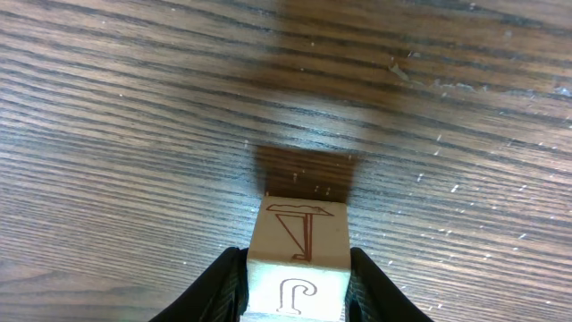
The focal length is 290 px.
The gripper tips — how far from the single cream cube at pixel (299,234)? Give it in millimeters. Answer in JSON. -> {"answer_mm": 13}
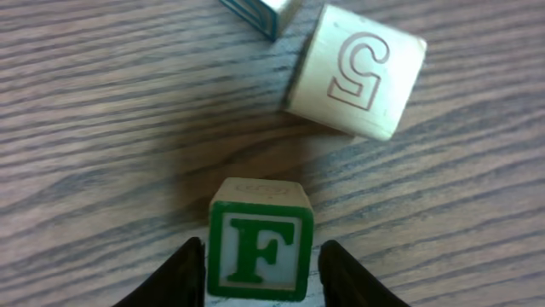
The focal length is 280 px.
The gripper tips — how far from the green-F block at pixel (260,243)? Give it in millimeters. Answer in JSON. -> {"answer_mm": 18}
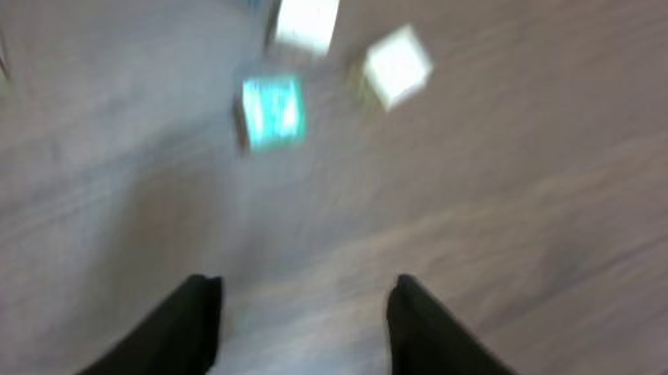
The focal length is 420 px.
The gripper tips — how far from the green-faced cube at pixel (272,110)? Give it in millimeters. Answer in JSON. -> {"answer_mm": 134}
